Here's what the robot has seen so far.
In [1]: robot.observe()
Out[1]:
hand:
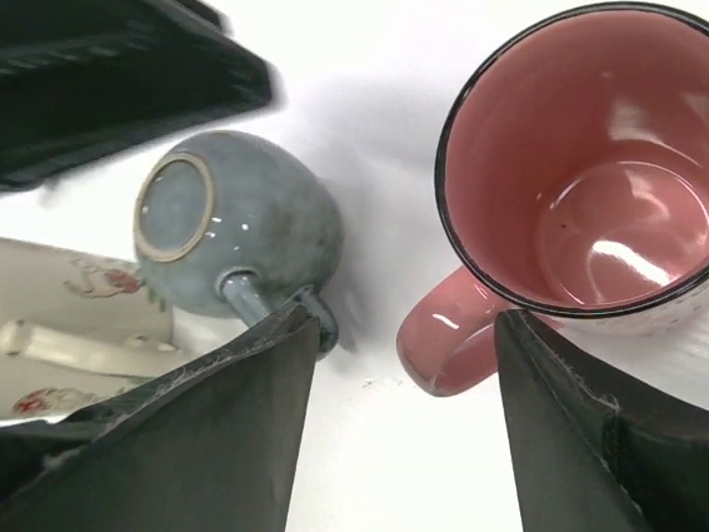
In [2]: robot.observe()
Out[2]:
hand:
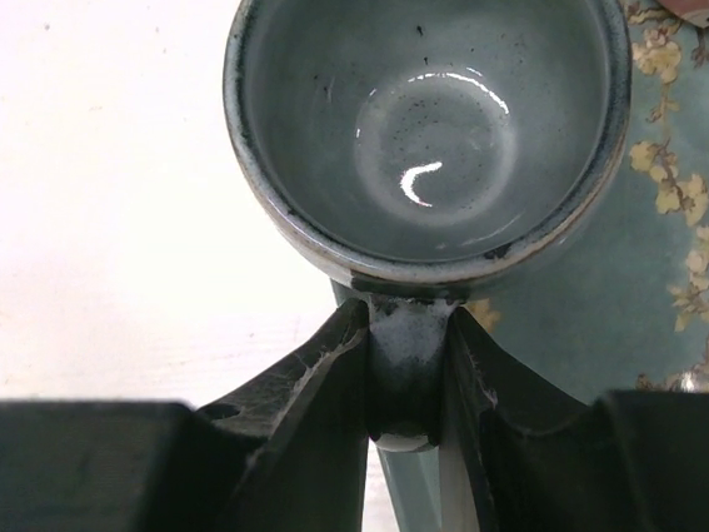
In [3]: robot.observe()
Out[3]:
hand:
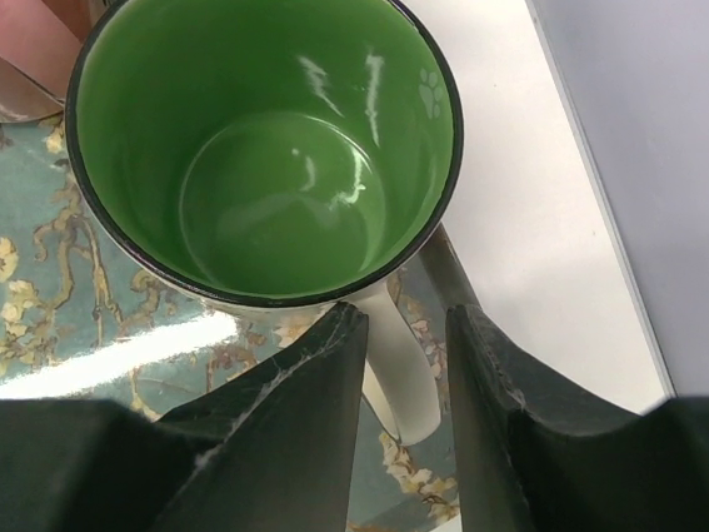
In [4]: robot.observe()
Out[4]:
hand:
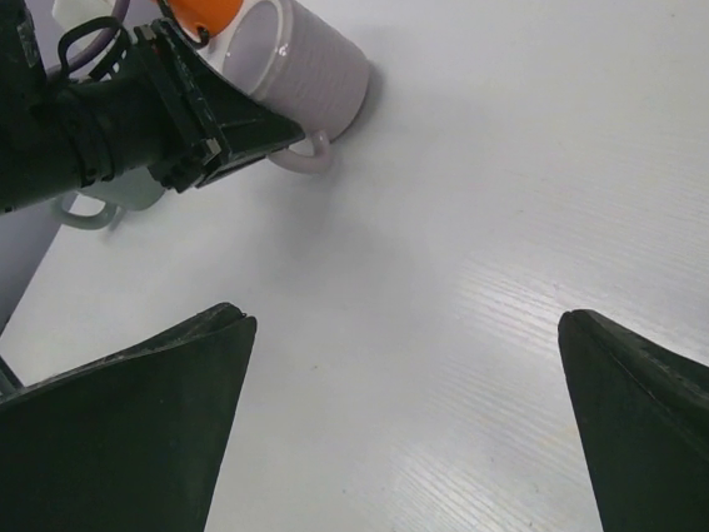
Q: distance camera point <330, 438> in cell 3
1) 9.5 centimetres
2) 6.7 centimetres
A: 1)
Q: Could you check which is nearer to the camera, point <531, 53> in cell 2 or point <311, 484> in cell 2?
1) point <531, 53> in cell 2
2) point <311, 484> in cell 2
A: 2)
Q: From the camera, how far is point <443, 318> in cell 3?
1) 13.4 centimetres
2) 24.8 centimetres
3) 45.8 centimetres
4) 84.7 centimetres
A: 2)
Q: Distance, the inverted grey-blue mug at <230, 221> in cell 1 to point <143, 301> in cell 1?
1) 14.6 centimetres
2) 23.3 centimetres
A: 1)
